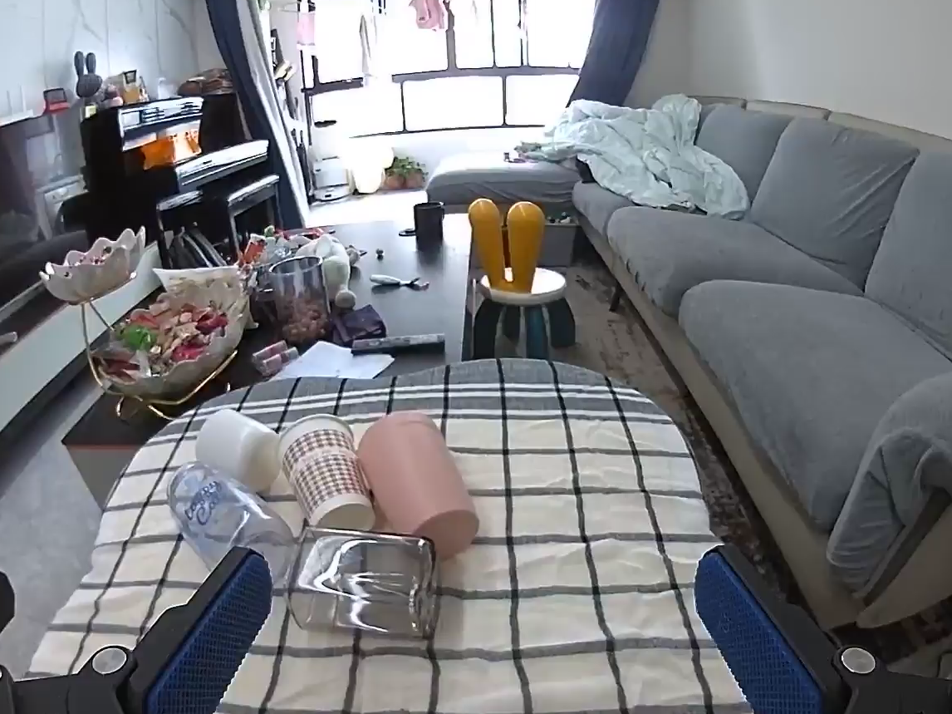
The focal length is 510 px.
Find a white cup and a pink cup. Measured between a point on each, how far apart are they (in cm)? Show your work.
White cup: at (237, 446), depth ≈ 40.3 cm
Pink cup: at (408, 465), depth ≈ 37.4 cm
Difference in the image plane ≈ 15.6 cm
Depth difference = 40.3 − 37.4 = 2.9 cm
Straight-line distance = √(difference in the image plane² + depth difference²) = √(15.6² + 2.9²) = 15.9 cm
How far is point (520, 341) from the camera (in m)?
1.52
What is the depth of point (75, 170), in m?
1.63
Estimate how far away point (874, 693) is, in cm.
5.0
